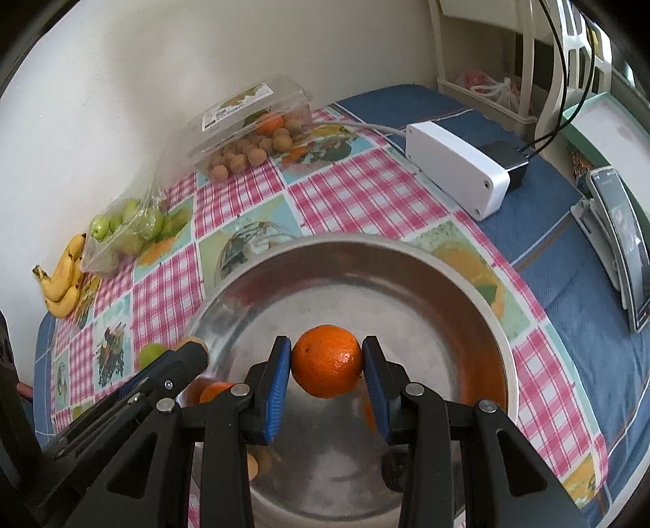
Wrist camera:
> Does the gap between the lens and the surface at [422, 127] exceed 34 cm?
No
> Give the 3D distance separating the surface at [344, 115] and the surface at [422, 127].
About 18.3 cm
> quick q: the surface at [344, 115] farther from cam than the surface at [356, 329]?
Yes
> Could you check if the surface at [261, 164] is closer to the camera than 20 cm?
No
